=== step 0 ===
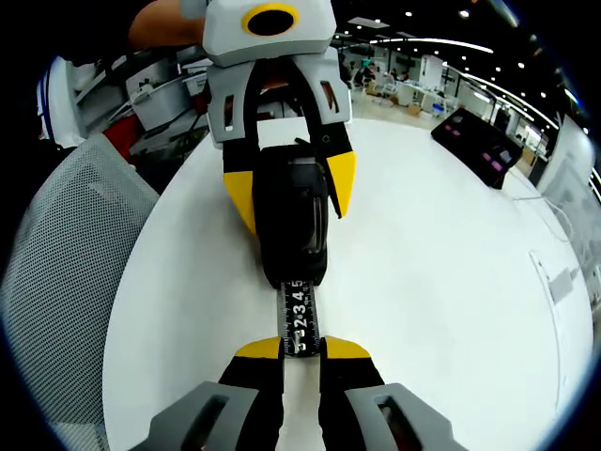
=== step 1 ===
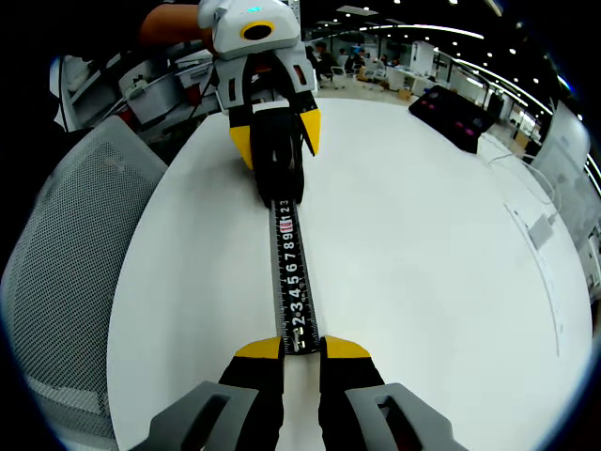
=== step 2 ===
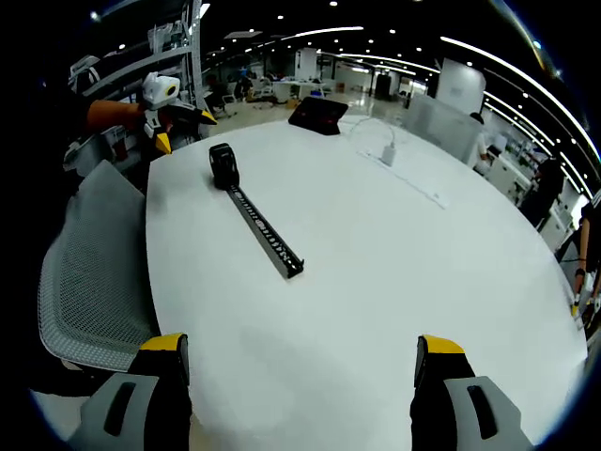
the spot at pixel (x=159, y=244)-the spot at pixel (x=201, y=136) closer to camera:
The spot at pixel (x=159, y=244).
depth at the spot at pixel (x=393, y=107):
371.9 cm.
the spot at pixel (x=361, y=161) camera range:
46.4 cm.
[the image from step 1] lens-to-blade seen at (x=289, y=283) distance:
14.0 cm.
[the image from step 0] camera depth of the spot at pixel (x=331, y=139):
12.1 cm.
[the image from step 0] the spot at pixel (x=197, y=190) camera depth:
25.1 cm.
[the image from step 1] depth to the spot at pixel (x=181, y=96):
92.1 cm.
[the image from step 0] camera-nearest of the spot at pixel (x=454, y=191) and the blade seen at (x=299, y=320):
The blade seen at (x=299, y=320).
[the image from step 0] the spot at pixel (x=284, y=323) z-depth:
12.3 cm.
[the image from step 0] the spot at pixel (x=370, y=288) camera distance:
15.1 cm.
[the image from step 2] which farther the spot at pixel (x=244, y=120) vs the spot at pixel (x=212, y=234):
The spot at pixel (x=244, y=120).
